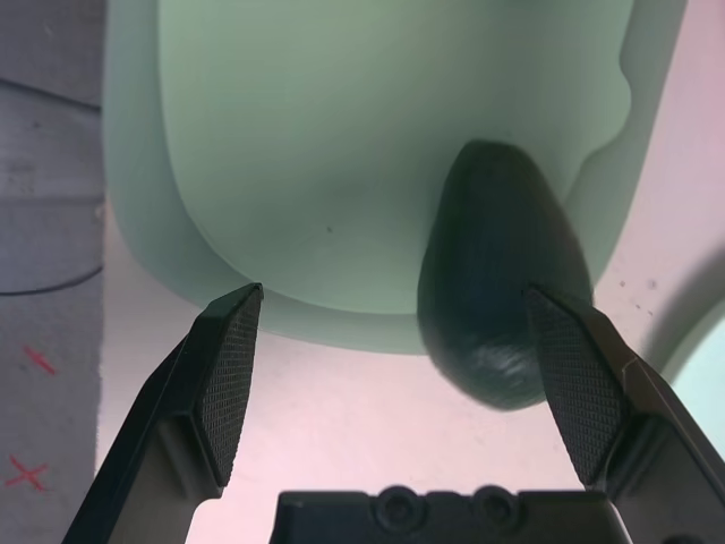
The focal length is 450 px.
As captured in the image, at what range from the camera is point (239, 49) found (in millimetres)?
159

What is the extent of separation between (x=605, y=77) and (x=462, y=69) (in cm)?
5.5

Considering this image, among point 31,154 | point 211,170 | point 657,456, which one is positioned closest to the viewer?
point 657,456

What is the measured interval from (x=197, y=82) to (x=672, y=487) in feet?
0.574

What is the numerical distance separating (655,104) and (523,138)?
52mm

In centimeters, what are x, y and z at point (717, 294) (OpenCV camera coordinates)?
(14.7, 0.9, 17.8)

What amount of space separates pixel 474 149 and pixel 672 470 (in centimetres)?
12.5

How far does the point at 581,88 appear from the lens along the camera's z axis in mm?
167

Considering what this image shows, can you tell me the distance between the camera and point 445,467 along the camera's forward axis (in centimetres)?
20.0

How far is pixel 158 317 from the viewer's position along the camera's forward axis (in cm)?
17.8

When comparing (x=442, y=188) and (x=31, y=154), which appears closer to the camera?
(x=442, y=188)

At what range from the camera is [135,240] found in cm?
17.1

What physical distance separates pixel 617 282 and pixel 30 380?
1.128 m

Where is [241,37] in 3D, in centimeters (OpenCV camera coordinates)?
(-4.1, -8.4, 15.8)

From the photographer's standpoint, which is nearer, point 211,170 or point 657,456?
point 657,456

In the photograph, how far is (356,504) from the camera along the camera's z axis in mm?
62

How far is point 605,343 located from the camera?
0.293ft

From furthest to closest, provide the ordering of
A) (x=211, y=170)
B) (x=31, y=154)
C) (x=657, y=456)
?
(x=31, y=154) > (x=211, y=170) > (x=657, y=456)

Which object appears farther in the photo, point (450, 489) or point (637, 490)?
point (450, 489)

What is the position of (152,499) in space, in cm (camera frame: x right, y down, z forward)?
(-3.3, 3.7, 7.2)

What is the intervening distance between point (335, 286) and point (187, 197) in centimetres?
6.6

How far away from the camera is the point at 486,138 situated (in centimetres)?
16.9

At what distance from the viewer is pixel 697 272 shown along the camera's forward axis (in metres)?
0.176
